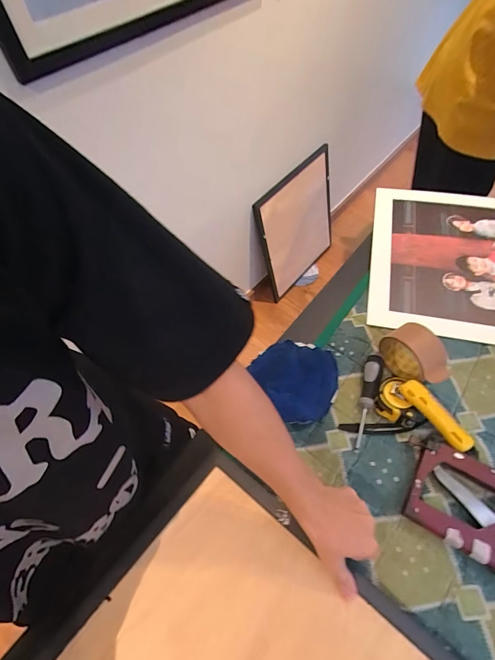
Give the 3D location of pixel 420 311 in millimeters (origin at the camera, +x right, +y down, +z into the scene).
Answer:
(325, -34, 650)

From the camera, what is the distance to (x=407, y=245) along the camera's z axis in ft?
2.431

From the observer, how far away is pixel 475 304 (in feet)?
2.145

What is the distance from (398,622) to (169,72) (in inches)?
39.97

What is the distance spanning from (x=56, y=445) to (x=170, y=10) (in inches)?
25.64

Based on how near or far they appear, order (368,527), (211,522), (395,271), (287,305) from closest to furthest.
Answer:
1. (368,527)
2. (211,522)
3. (395,271)
4. (287,305)

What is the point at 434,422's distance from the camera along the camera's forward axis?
51.1 cm

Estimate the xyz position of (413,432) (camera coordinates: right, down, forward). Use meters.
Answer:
(0.257, 0.158, 0.535)

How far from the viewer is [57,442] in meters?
0.241

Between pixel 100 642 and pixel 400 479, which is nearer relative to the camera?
pixel 100 642

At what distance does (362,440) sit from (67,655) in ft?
1.514

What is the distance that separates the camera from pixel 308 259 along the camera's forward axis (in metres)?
1.702

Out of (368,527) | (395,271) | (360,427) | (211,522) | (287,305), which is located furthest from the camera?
(287,305)

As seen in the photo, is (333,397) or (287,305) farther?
(287,305)

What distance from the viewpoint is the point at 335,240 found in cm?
189.0

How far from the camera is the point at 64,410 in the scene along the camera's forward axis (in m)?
0.232

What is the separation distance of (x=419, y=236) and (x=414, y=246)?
35mm

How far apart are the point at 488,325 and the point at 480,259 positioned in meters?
0.163

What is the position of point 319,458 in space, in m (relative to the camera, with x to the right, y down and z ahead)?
(0.110, 0.194, 0.523)

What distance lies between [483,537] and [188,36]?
3.084 feet

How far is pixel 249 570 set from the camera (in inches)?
17.55

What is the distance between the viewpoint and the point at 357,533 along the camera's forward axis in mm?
403

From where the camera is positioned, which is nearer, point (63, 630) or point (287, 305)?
point (63, 630)
